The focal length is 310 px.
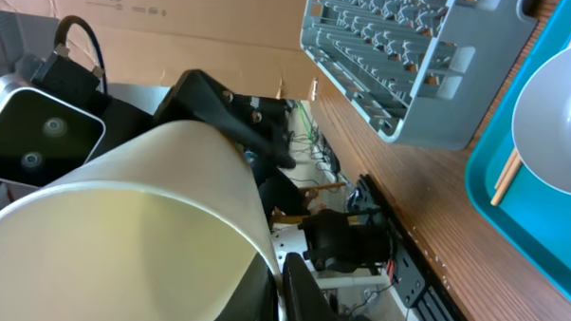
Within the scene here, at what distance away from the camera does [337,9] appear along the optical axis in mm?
672

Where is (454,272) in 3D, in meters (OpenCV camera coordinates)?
(0.222, 0.146, 0.409)

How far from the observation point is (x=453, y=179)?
0.416 metres

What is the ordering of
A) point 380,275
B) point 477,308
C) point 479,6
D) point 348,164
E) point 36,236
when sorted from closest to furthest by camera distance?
point 36,236, point 479,6, point 477,308, point 380,275, point 348,164

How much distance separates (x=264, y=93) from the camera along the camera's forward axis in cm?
93.7

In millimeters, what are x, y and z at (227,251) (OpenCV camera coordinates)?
(-24, 37, 125)

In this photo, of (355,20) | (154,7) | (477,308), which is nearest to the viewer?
(477,308)

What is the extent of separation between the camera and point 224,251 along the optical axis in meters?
0.125

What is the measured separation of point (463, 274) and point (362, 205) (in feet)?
0.713

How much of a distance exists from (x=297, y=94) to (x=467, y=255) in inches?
26.69

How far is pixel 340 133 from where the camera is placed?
75.3cm

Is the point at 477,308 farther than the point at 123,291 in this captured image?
Yes

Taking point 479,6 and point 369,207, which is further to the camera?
point 369,207

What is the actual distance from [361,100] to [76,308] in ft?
1.472

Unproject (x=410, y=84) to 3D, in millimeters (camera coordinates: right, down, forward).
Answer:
(175, -107, 432)

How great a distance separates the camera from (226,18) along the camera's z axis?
2.669 ft

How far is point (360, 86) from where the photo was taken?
53.0 centimetres

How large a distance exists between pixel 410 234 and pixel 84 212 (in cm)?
48.7

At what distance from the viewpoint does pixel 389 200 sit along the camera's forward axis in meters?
0.551

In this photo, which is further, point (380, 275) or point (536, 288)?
point (380, 275)

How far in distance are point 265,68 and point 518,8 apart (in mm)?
674

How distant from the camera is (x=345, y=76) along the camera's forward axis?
56.4 cm
